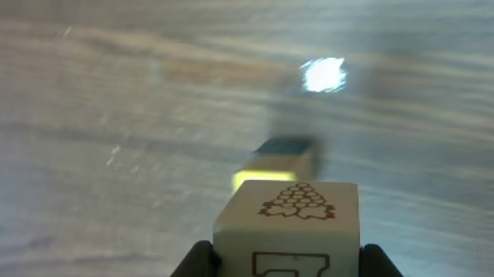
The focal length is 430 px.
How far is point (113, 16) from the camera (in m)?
0.29
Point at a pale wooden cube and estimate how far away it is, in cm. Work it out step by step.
Location: (287, 223)
Edge pixels: (222, 263), (357, 265)
Size in pixels = √((357 − 222)² + (265 − 263)²) = 135 px
True size ≈ 2.7 cm
Depth = focal length × true size ÷ size in pixels = 430 × 2.7 ÷ 135 = 8.6 cm
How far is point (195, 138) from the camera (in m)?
0.29
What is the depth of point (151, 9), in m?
0.28
